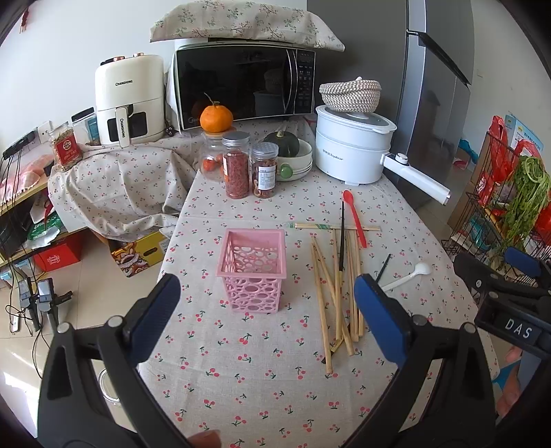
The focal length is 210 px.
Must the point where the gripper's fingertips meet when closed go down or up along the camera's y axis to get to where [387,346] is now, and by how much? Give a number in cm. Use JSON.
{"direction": "down", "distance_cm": 1.9}

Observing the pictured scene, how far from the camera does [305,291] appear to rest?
309 millimetres

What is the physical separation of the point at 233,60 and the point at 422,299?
0.709m

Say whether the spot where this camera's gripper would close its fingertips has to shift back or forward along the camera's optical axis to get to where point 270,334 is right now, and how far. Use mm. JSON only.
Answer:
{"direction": "forward", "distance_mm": 125}

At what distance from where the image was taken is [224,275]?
218 mm

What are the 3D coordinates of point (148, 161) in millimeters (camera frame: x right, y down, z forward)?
(-339, -160, 531)

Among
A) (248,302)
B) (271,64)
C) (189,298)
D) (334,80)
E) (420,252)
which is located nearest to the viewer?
(248,302)

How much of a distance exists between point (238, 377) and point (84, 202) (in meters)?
0.642

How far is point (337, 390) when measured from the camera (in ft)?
0.608

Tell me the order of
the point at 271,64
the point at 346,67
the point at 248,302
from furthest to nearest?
the point at 346,67
the point at 271,64
the point at 248,302

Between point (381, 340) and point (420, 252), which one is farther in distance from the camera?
point (420, 252)

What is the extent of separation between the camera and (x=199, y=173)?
1.896ft

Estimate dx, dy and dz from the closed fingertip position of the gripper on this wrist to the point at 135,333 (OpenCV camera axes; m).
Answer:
(-0.049, 0.009, -0.070)

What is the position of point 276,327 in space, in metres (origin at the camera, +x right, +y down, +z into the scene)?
(0.014, 0.152, 0.264)

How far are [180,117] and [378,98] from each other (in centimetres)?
54.7

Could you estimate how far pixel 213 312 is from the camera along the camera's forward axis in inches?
10.97

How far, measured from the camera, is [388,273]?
32.7cm

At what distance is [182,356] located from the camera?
0.720ft

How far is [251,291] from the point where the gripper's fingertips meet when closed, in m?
0.125

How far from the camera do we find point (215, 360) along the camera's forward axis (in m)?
0.221

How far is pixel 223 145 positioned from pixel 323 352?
40.4 cm

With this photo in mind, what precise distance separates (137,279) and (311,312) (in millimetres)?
649

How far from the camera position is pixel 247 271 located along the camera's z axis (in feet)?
1.051

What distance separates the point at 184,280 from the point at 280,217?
23.0 centimetres

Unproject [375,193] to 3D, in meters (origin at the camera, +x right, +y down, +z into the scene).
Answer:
(0.297, -0.063, 0.521)

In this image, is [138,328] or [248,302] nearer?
[138,328]

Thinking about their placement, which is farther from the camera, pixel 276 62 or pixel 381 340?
pixel 276 62
